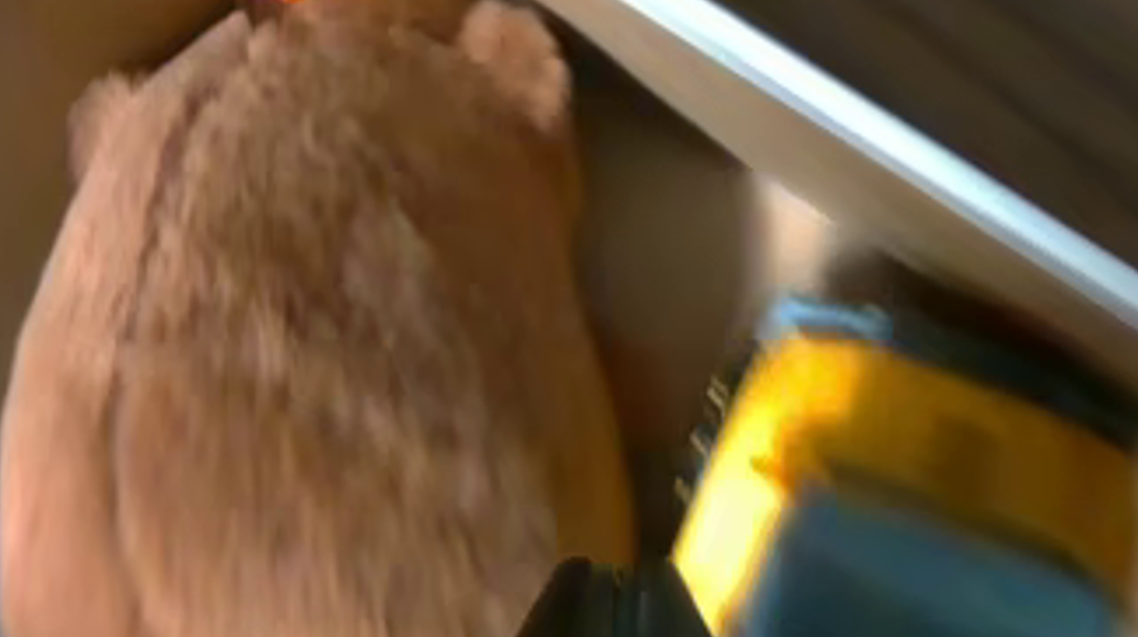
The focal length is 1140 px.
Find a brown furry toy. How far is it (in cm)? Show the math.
Pixel: (313, 470)
Endpoints: (2, 443), (594, 356)
Apparent span = √((594 − 2)² + (443 − 356)²) = 598 px
True span ≈ 6.9 cm
Depth = focal length × true span / apparent span = 1140 × 6.9 / 598 = 13.2 cm
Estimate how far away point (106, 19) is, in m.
0.14
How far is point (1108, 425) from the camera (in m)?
0.14
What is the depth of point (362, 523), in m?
0.12
